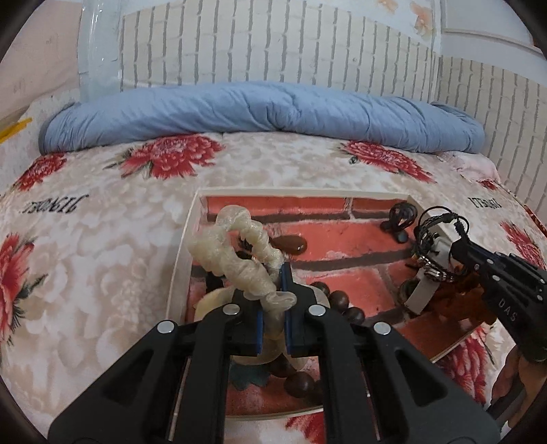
1. Estimate the distance between the camera and pixel (256, 58).
approximately 765 mm
2. Estimate the distance between the camera and pixel (418, 72).
approximately 814 mm
3. delta depth pixel (175, 199) vs pixel (281, 343)?
approximately 188 mm
4. As seen in the photo, which lies farther from the camera: pixel (427, 207) or pixel (284, 223)?
pixel (427, 207)
5. depth from camera for pixel (268, 391)
approximately 109 mm
6. How far is pixel (175, 199) to pixel (418, 72)?
approximately 1426 mm
